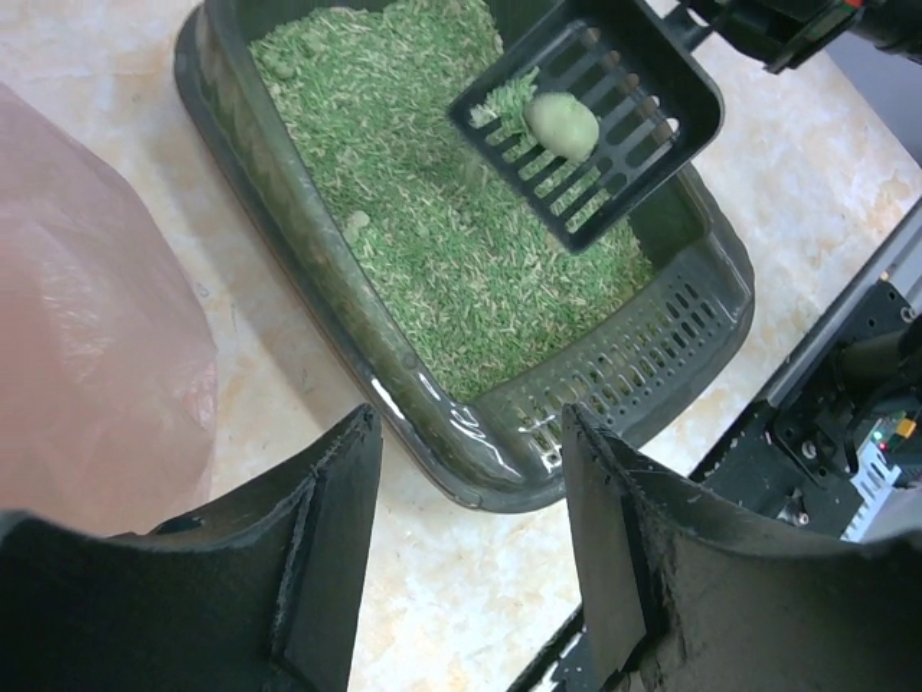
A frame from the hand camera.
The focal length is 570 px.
**Looking across the image horizontally, which side of the gripper fingers is the black slotted scoop at 623,58 on?**
right

**Is the litter box at 644,364 farther than 10 centimeters from the gripper's fingertips by straight-line distance?**
yes

**As seen in the frame, should the black slotted scoop at 623,58 be carried up or down to reach the litter box at 644,364?**
down

**Hey, if I nudge the gripper 28 centimeters forward, are the fingertips going to end up past the black slotted scoop at 623,58?**
yes

